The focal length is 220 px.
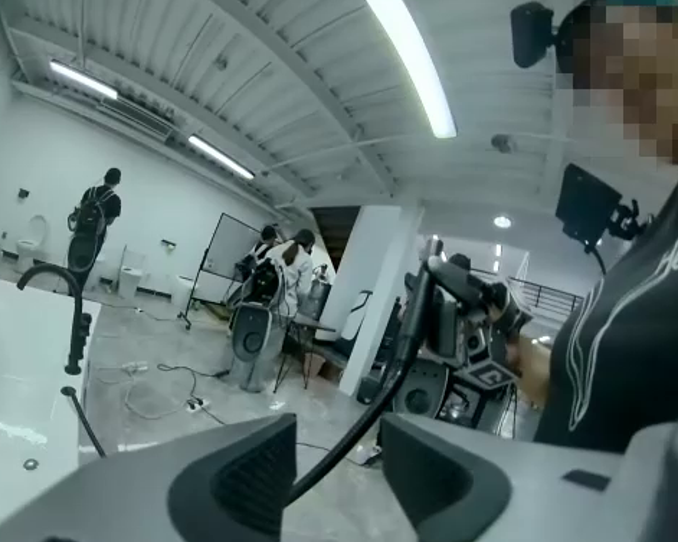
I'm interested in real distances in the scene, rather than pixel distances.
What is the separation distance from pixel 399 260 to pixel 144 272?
408.8 centimetres

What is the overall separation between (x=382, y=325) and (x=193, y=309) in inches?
126.59

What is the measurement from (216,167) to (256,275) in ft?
11.239

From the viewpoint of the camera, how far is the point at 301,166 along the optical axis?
127.37 inches

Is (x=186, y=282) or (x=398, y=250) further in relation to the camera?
(x=186, y=282)

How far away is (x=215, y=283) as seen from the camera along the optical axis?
13.139ft

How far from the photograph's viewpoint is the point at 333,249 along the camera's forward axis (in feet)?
15.294

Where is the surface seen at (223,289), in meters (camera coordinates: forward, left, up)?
(4.161, 2.354, -0.328)

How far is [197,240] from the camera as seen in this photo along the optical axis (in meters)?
3.771

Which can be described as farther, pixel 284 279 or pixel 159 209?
pixel 159 209

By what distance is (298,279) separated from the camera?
165.2 cm

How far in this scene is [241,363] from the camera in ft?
5.225

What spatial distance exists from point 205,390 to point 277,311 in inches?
32.24

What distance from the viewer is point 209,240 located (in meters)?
3.941

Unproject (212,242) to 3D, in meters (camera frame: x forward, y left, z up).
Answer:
(2.759, 1.708, 0.433)

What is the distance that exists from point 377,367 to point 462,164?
2.546 metres

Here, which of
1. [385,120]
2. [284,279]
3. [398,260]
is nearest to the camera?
[284,279]

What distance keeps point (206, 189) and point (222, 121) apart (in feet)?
5.409

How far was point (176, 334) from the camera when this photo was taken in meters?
2.099

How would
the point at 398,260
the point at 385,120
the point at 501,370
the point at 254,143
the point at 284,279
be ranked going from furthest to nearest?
the point at 254,143, the point at 398,260, the point at 385,120, the point at 284,279, the point at 501,370

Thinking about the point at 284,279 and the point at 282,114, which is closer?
the point at 284,279

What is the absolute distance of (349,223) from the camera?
12.938 ft

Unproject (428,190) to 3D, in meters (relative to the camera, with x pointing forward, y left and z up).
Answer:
(2.563, -1.083, 1.019)
